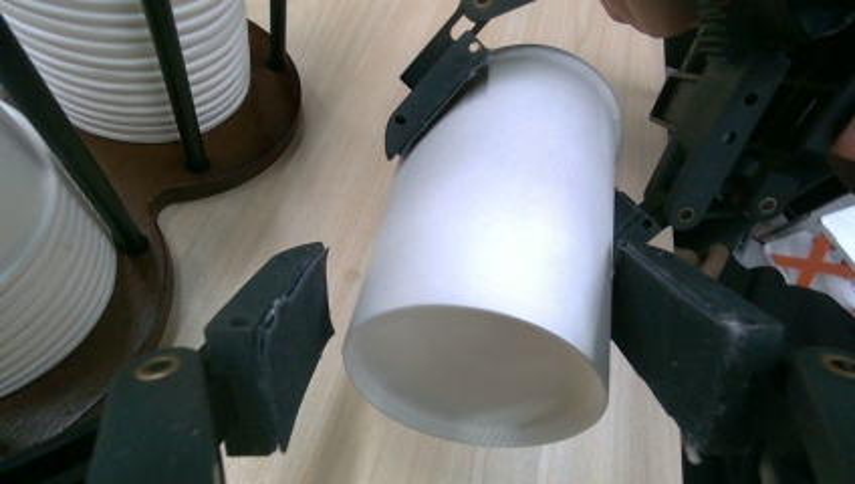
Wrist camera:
* **real length of the cup seen at column 495, row 251:** 0.105 m.
* **the cup seen at column 495, row 251_width:** 0.050 m.
* **the cup seen at column 495, row 251 camera distance:** 0.080 m.
